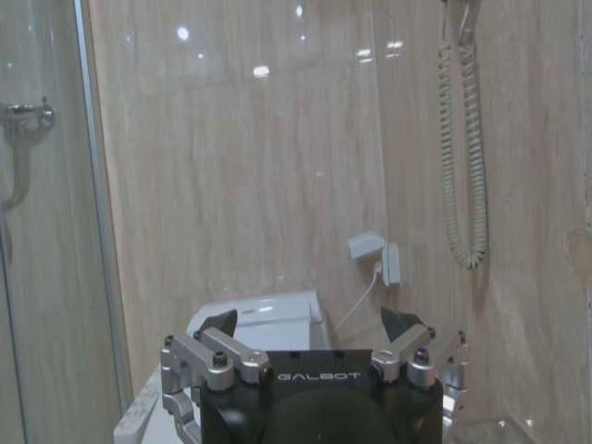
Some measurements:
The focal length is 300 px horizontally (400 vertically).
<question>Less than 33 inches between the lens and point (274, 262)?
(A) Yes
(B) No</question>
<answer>B</answer>
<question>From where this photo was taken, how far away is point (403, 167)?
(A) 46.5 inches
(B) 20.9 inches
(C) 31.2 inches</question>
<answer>C</answer>
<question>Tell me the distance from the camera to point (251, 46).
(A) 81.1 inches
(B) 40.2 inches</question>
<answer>B</answer>
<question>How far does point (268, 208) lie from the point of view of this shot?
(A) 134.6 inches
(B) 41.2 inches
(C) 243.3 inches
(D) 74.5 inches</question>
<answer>B</answer>
